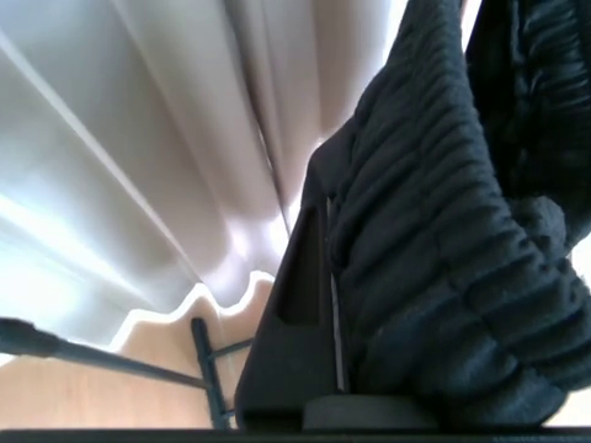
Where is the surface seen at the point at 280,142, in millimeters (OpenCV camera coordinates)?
(-25, -135, 681)

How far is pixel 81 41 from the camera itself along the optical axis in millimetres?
442

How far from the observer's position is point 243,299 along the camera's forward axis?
125.1 cm

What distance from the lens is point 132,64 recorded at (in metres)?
0.482

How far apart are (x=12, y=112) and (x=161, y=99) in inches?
6.76

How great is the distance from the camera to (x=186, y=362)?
1.167 meters

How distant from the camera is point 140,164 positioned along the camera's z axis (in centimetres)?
64.1

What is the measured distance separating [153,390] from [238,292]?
0.360 m

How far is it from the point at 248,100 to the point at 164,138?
139 millimetres

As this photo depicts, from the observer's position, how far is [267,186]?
31.03 inches

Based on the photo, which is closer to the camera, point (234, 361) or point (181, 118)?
point (181, 118)

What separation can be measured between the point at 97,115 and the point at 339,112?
0.350 m

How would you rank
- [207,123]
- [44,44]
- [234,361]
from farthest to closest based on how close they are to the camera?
1. [234,361]
2. [207,123]
3. [44,44]

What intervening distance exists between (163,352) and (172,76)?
91.2 cm

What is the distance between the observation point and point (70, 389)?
1.168m

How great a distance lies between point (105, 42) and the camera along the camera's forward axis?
1.474ft

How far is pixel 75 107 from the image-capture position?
0.516 meters

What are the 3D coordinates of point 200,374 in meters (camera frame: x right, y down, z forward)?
(-0.269, 0.435, 1.151)

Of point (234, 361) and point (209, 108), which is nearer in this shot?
point (209, 108)

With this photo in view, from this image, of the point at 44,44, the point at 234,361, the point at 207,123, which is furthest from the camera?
the point at 234,361

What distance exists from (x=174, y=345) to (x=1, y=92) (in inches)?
34.86

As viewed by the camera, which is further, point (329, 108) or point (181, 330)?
point (181, 330)

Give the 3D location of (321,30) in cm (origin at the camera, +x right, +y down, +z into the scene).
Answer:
(3.4, -24.3, 50.4)
